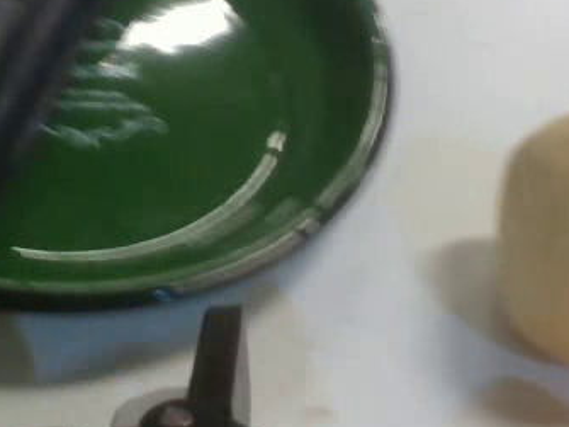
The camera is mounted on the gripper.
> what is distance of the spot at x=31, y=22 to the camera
32.9 centimetres.
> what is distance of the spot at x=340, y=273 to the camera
34.1 centimetres.
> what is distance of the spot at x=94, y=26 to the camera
37.8 centimetres.
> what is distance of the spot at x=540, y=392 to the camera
33.1 centimetres.
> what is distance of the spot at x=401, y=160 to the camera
37.8 centimetres.
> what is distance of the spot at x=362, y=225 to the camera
35.6 centimetres.
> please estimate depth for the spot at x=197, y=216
34.0 centimetres.
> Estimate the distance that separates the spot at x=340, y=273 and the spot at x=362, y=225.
2.3 centimetres.
